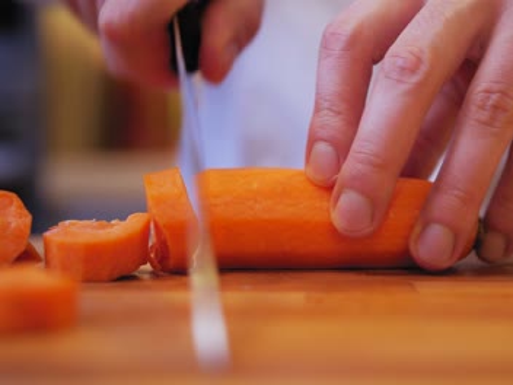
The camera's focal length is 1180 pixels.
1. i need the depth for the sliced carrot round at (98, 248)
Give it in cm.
34.2 centimeters
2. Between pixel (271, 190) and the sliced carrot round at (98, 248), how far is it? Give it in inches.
2.4 inches
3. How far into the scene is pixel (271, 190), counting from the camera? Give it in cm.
37.2 centimeters
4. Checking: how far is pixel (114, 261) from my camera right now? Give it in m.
0.345 meters
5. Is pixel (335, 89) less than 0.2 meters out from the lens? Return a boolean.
false
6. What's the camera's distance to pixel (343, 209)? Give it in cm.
36.2 centimeters
